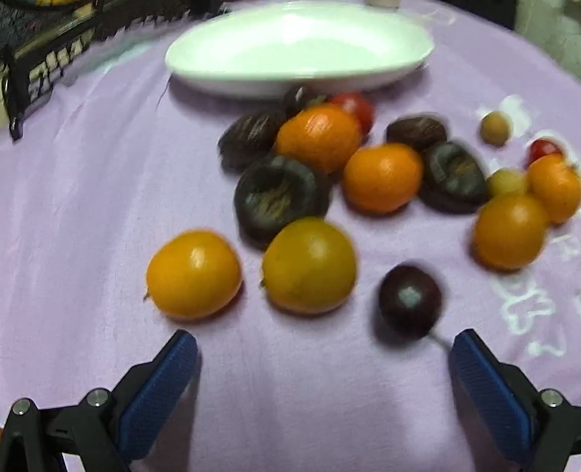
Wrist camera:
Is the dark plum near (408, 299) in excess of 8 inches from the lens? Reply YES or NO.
NO.
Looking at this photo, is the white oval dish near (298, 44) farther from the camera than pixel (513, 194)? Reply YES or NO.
YES.
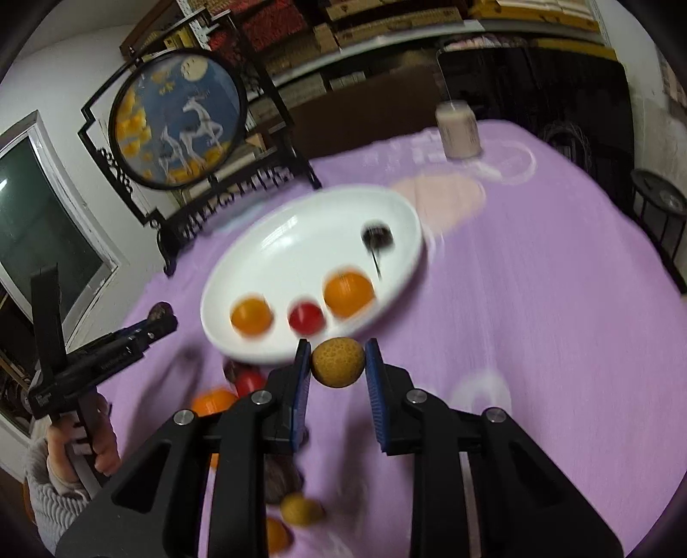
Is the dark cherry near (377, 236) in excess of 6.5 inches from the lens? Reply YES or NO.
YES.
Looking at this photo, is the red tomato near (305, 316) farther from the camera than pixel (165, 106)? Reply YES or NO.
NO.
